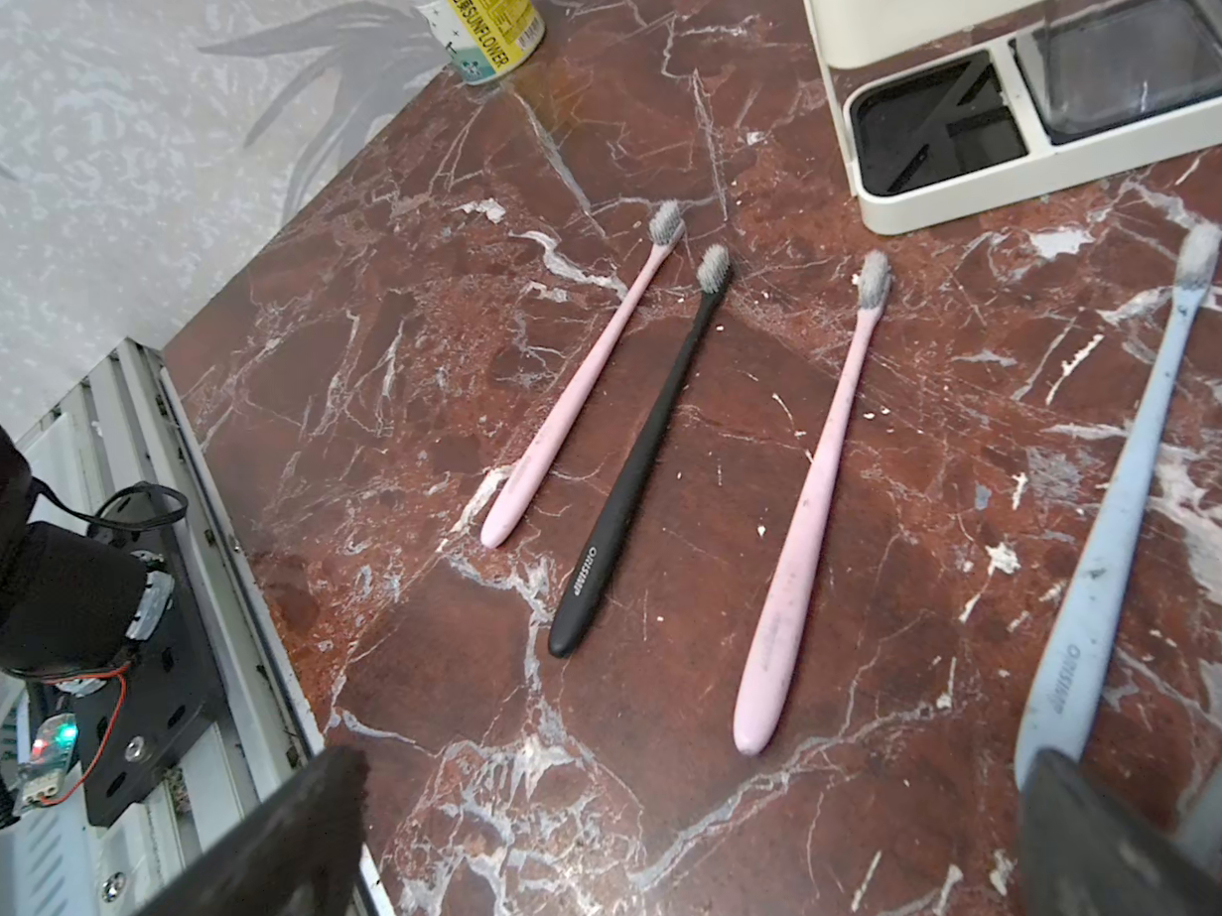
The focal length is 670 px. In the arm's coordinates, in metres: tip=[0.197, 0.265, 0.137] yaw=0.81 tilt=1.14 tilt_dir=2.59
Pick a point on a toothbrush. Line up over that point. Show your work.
Toothbrush: pixel (783, 614)
Spot straight below the gripper: (873, 849)
Gap right in the picture ≈ -0.018 m
Gap up in the picture ≈ 0.063 m
Picture right, in the arm's axes = (cos(yaw), sin(yaw)) = (cos(0.81), sin(0.81)) = (0.689, 0.724)
Picture up, in the arm's axes = (-sin(yaw), cos(yaw)) = (-0.724, 0.689)
Move = gap right × picture right + gap up × picture up = -0.018 × (0.689, 0.724) + 0.063 × (-0.724, 0.689) = (-0.058, 0.030) m
Target = tip + move = (0.197, 0.265) + (-0.058, 0.030) = (0.139, 0.295) m
Length of the move = √((-0.058)² + 0.030²) = 0.065 m
Lined up to begin with (within 0.02 m)? 0.065 ≥ 0.02, so no
